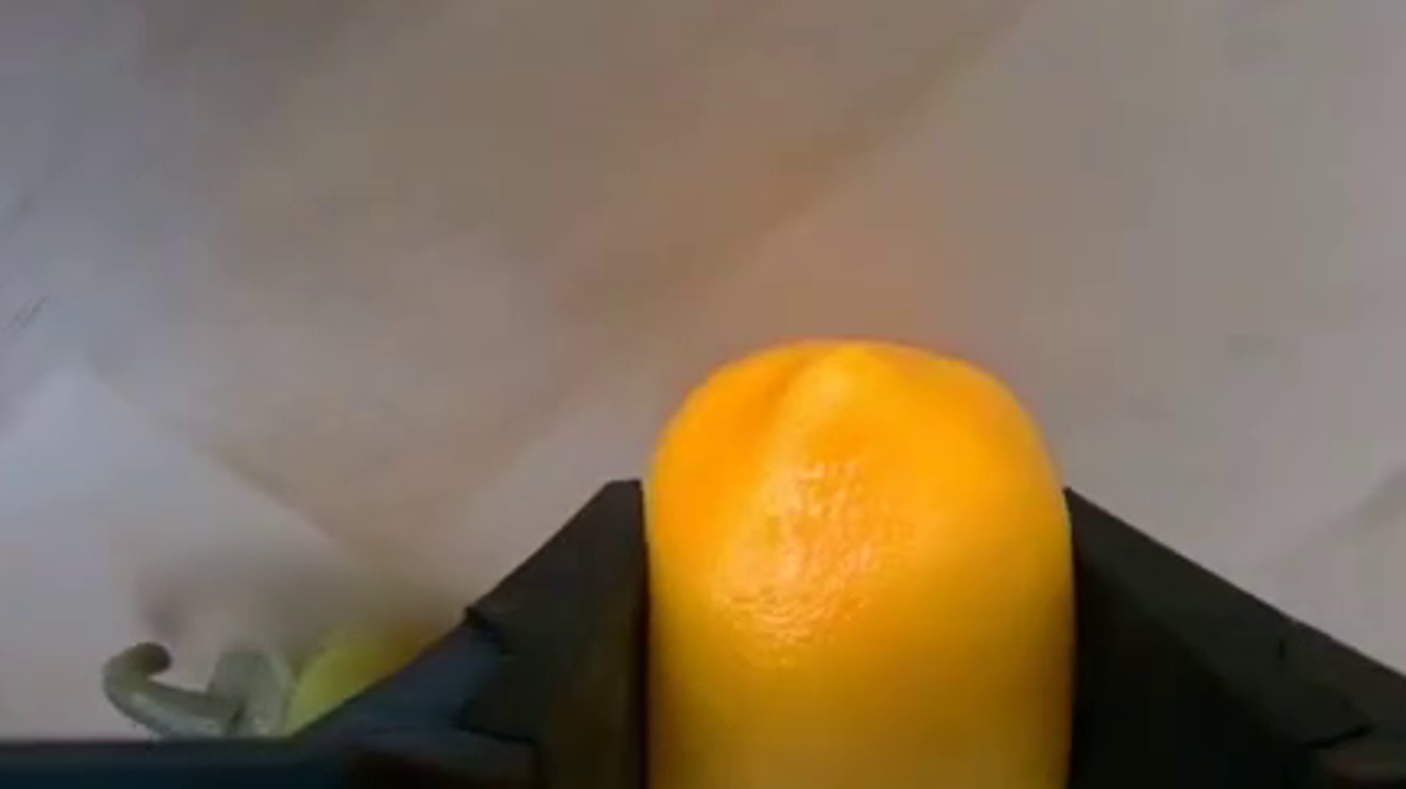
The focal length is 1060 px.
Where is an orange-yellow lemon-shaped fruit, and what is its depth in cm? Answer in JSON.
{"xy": [858, 521], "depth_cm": 8.3}
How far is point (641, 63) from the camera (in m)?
0.106
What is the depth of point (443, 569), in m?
0.134
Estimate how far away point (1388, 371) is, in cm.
13.4
